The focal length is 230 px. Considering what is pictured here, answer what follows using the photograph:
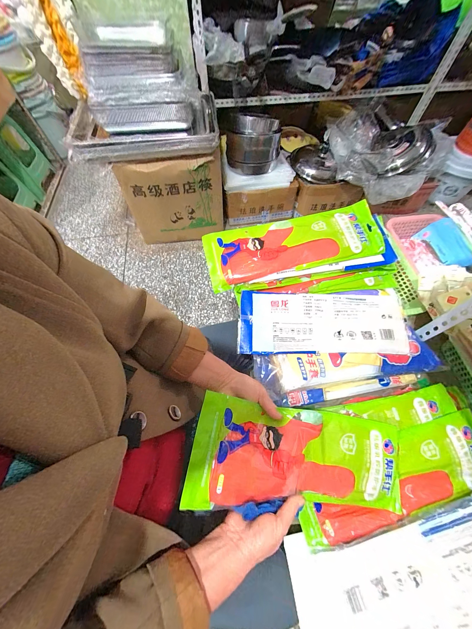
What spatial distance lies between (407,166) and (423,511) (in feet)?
5.691

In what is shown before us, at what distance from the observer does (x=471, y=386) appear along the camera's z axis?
548 mm

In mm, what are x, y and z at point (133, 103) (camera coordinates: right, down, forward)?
(-385, -791, 849)

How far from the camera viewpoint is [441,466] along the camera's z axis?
46.0 centimetres

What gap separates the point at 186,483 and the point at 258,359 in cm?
26.9

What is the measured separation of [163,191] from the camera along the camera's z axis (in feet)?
3.535

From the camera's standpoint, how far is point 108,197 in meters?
1.665

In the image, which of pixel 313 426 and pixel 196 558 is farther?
pixel 313 426

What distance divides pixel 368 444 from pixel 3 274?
1.877ft

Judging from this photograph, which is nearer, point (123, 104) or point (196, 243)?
point (123, 104)

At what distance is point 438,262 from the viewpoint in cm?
74.2

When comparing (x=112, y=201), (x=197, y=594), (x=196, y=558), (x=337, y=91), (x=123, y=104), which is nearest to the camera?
(x=197, y=594)

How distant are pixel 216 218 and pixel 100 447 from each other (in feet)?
4.260

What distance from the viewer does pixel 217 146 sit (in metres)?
0.948

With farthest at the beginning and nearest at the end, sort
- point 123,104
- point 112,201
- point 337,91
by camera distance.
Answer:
point 112,201
point 337,91
point 123,104

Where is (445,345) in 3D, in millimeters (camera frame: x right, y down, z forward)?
(579, 84, 626)

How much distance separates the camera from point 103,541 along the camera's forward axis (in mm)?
215

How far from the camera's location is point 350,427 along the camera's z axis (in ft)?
1.426

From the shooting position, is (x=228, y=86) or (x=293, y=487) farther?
(x=228, y=86)

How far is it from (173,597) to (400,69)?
2.349 m

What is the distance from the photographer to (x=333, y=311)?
533mm

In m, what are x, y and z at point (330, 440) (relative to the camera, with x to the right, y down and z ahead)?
(0.175, 0.232, 0.418)

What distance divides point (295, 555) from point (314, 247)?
2.033 feet
